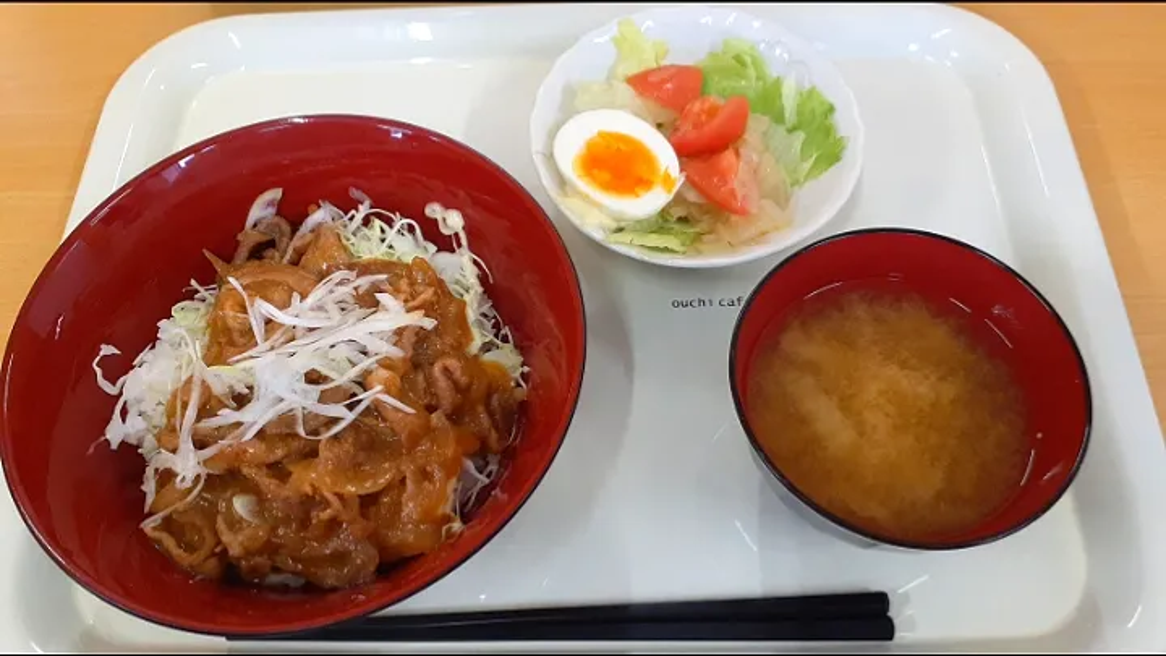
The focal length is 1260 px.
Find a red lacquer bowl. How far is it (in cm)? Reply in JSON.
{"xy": [985, 306], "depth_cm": 41.8}
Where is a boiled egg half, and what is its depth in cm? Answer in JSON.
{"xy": [617, 162], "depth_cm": 47.2}
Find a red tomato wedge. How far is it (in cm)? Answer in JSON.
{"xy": [669, 85], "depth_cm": 49.1}
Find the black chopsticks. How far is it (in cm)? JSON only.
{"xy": [638, 622], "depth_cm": 39.8}
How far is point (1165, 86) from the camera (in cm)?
52.0
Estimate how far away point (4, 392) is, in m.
0.377
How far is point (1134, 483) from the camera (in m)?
0.419
